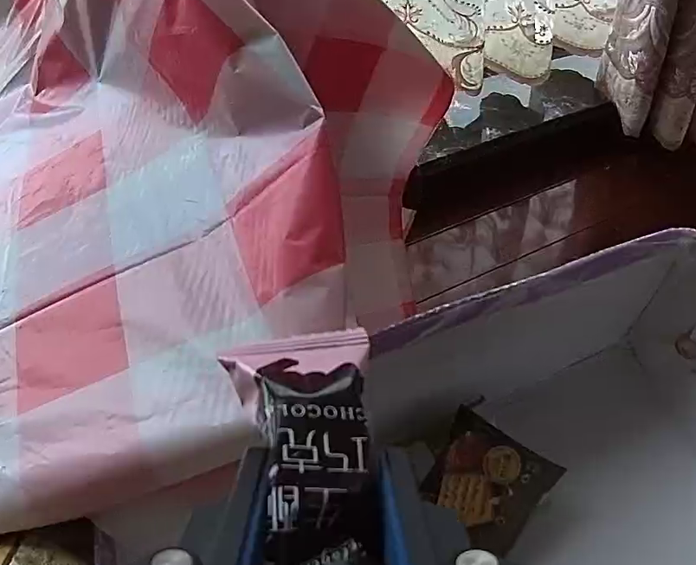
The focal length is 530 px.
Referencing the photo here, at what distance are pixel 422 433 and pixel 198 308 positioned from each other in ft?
0.506

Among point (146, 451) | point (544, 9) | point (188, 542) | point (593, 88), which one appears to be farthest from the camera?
point (593, 88)

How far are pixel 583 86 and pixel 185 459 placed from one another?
112.4cm

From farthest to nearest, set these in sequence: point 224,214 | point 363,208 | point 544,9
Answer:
point 544,9, point 363,208, point 224,214

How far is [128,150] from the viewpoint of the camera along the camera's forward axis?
0.849ft

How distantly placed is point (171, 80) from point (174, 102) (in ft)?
0.040

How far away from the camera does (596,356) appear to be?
30.6cm

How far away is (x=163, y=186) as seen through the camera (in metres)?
0.238

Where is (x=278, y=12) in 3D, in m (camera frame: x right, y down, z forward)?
(-0.040, -0.165, 0.294)

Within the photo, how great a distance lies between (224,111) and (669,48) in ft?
2.934

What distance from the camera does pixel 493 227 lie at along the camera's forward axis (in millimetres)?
1022

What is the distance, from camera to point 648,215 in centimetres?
98.8

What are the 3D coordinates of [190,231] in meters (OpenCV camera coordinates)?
(-0.066, -0.022, 0.220)

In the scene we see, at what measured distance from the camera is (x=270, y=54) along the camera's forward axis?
21.2 cm

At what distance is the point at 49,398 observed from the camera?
0.185 m

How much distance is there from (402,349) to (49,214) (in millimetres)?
192

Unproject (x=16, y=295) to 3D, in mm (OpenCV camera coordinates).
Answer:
(-157, 3, 219)

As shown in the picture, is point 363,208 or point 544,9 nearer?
point 363,208

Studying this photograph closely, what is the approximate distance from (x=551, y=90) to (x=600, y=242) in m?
0.336

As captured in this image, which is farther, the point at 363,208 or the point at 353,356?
the point at 363,208

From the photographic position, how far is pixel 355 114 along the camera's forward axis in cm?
37.5

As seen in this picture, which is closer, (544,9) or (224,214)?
(224,214)

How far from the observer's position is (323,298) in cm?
18.7
